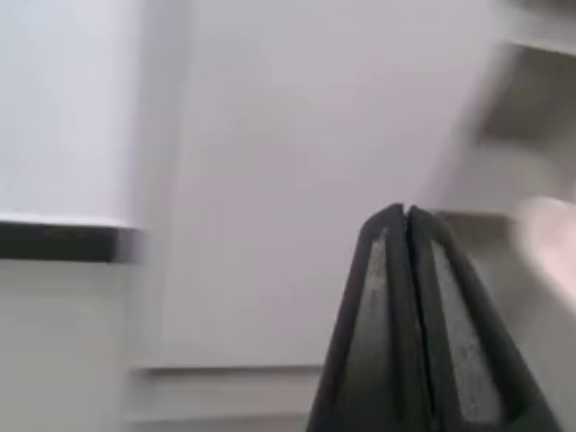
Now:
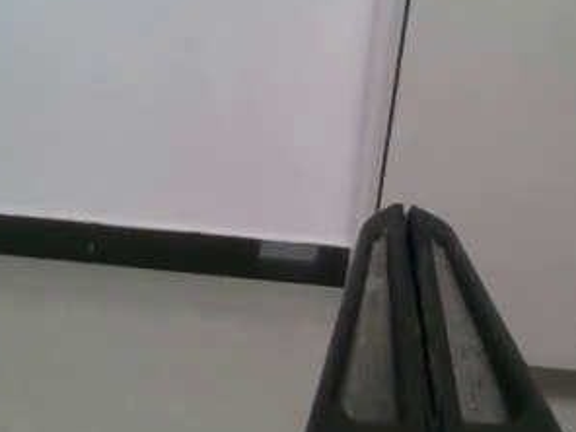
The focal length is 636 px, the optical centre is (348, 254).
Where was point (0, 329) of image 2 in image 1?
out of view
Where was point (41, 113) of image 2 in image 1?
out of view
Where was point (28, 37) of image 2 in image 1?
out of view
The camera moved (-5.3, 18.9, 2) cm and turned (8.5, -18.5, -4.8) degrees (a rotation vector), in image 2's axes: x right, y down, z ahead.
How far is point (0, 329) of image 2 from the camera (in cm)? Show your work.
Same point in image 1: out of view, so can't triangulate
Estimated depth ≈ 87.6 cm
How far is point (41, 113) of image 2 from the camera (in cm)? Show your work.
Same point in image 1: out of view, so can't triangulate
Estimated depth ≈ 86.4 cm
